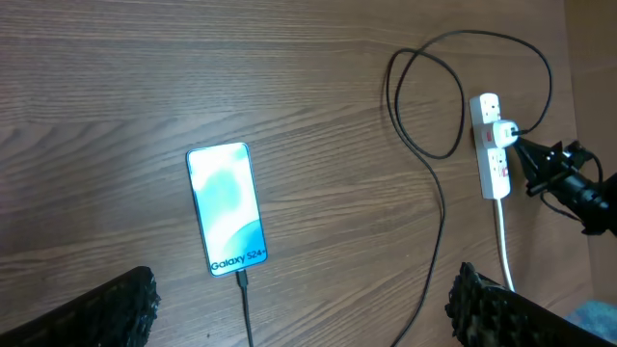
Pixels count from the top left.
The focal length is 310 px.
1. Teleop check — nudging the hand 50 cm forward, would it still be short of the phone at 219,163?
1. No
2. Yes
1
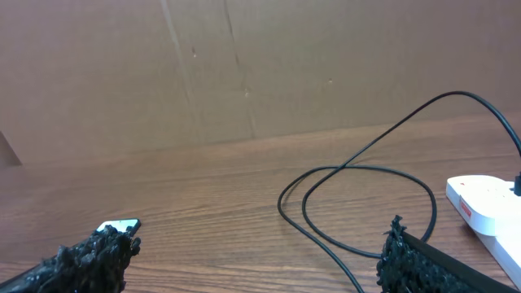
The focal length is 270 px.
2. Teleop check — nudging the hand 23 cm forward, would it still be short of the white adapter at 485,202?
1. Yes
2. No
2
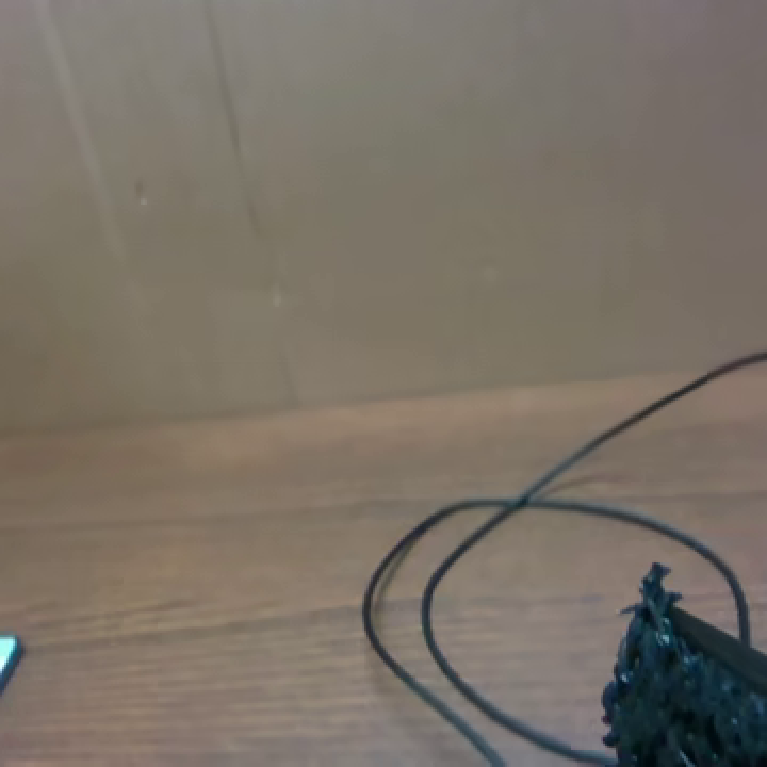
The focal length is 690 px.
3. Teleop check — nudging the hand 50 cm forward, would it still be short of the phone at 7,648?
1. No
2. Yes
1
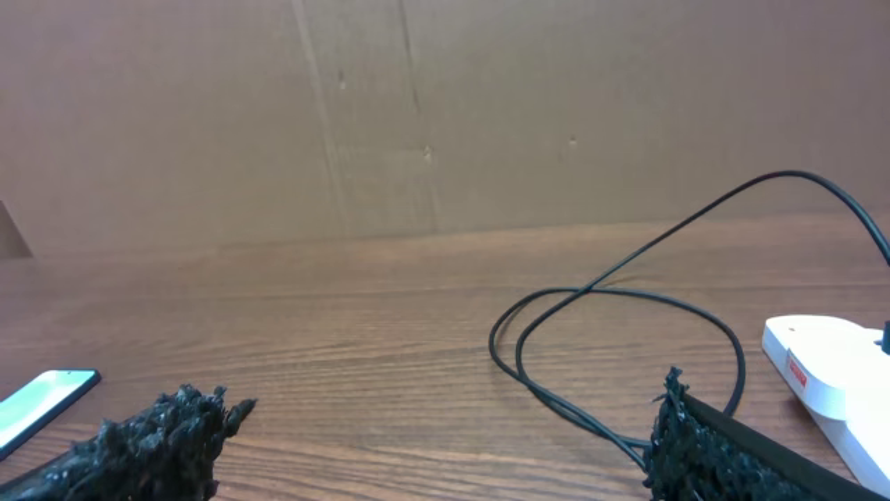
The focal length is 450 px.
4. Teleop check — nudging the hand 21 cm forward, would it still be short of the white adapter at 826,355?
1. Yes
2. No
2
